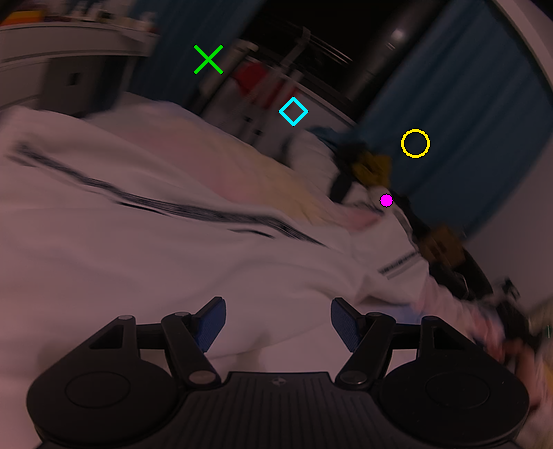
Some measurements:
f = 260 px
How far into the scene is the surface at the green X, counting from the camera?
4.5 feet

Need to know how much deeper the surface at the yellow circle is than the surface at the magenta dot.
0.9 feet

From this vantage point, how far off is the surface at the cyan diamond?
5.4 feet

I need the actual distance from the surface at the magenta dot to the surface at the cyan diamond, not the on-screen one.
3.0 feet

